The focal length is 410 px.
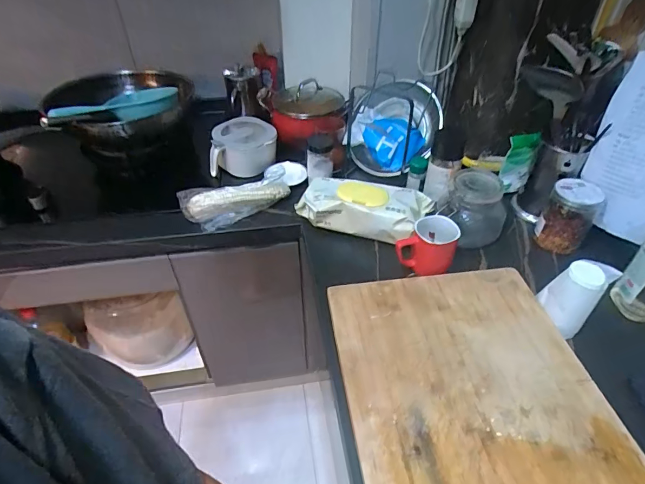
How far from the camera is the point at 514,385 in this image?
0.55 meters

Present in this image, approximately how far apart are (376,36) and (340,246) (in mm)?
458

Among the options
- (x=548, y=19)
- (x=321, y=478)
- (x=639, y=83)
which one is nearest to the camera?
(x=639, y=83)

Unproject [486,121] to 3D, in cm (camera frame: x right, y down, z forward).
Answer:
(34.8, -25.7, 86.9)

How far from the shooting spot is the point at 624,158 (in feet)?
2.25

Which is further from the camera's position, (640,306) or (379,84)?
(379,84)

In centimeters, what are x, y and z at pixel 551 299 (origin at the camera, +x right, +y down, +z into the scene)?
(35.8, 9.0, 64.2)

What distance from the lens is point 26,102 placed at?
3.186ft

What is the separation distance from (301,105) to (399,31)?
10.92 inches

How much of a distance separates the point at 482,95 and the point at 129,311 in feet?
3.61

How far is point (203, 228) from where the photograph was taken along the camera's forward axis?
0.83 m

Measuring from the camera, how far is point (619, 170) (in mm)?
695

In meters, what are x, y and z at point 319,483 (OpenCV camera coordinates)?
(-0.009, 0.694, 1.179)

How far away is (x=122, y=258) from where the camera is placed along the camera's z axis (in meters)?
0.86

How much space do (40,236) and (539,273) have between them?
0.99 metres

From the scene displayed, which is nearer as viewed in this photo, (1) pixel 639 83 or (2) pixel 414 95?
(1) pixel 639 83

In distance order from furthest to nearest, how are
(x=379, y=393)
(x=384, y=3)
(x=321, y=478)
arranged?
(x=321, y=478) > (x=384, y=3) > (x=379, y=393)

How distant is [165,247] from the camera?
841 millimetres

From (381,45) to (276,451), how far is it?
117.6 cm

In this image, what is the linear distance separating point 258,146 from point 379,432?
656 mm

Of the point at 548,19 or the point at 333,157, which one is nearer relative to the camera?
the point at 548,19

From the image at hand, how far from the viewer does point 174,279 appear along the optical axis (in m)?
0.96

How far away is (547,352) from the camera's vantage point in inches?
23.35
